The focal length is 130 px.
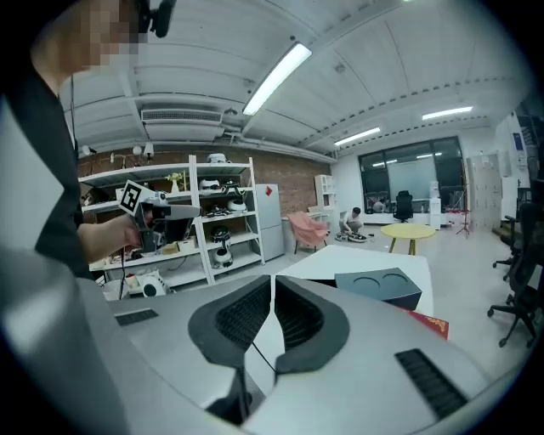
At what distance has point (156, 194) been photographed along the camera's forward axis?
0.253 meters

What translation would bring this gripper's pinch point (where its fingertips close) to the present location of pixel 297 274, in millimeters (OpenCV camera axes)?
(129, 252, 475)

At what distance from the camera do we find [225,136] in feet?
7.890

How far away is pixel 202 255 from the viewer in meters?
1.797

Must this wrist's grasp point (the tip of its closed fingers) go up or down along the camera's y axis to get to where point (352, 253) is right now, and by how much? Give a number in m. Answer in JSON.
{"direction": "down", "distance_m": 0.207}

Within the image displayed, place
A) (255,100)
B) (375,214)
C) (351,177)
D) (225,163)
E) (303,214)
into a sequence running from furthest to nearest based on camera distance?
(351,177) > (375,214) > (303,214) > (225,163) > (255,100)

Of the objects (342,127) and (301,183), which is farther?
(301,183)

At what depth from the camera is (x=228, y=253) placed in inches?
85.21

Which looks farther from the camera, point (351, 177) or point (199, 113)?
point (351, 177)

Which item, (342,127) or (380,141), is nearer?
(342,127)

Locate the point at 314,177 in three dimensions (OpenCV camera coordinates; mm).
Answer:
(1484, -1268, 4424)

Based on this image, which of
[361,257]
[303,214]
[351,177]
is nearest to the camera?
[361,257]

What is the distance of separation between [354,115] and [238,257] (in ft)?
13.198

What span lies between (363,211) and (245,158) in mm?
4468

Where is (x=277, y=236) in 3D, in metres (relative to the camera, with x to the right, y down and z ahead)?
(0.097, 0.510, 2.651)

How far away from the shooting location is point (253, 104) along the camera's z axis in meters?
1.455

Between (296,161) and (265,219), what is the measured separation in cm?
246.9

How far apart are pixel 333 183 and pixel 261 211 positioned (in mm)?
3544

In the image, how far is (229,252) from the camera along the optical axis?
7.195 feet

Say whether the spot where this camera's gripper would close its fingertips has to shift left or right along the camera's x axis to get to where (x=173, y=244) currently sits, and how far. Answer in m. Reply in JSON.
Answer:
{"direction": "left", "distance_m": 1.445}

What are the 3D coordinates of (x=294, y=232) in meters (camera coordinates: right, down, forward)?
(0.454, 0.422, 2.651)

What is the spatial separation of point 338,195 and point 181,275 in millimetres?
5591

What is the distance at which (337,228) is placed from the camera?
12.872ft

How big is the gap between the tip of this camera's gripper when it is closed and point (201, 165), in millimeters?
2184

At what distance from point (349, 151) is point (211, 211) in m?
5.118

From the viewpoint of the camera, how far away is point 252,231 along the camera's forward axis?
2591 mm

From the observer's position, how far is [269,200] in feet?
8.352
